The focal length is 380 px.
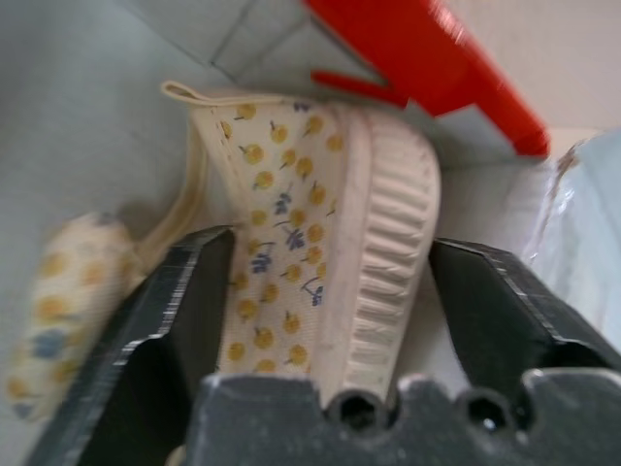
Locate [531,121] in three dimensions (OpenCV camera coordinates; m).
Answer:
(0.051, -0.025, 0.087)

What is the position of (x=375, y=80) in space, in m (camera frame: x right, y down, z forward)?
(0.017, -0.038, 0.097)

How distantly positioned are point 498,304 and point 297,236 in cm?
5.3

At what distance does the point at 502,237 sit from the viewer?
0.323 feet

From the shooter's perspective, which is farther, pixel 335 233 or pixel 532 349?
pixel 335 233

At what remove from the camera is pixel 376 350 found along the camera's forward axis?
9.4 centimetres

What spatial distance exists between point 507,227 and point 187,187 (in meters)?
0.092

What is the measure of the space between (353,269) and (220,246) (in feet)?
0.107

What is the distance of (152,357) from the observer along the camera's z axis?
0.198 ft

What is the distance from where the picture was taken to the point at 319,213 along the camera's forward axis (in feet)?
0.330

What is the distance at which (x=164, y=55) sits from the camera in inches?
4.58

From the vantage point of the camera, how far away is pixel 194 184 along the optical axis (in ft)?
0.396

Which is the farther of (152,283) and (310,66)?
(310,66)

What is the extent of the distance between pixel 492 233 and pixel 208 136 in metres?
0.080

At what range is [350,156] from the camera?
0.095 meters

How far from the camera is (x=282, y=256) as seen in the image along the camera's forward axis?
0.349ft

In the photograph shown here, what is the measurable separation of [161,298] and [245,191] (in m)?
0.046

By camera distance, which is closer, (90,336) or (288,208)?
(90,336)

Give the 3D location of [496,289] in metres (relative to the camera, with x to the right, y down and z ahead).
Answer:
(0.035, 0.011, 0.070)

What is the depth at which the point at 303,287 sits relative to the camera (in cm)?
10.2

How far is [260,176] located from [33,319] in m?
0.060
